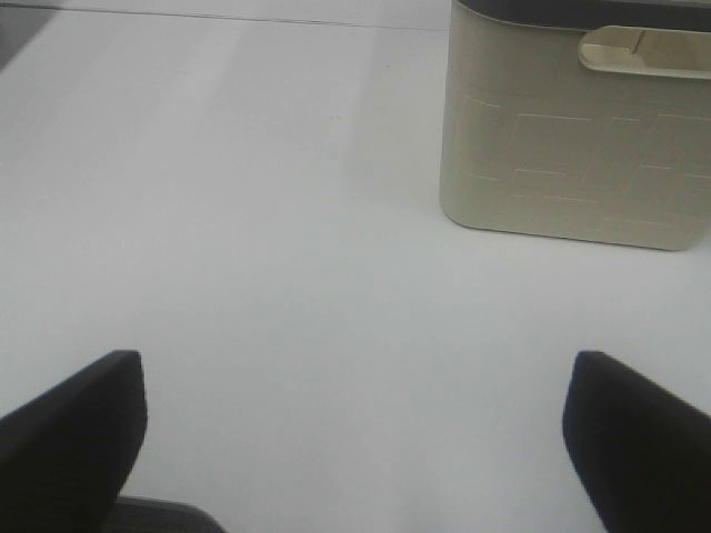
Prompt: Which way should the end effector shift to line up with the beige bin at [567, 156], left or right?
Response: right

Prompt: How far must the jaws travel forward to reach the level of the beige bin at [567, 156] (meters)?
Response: 0.278

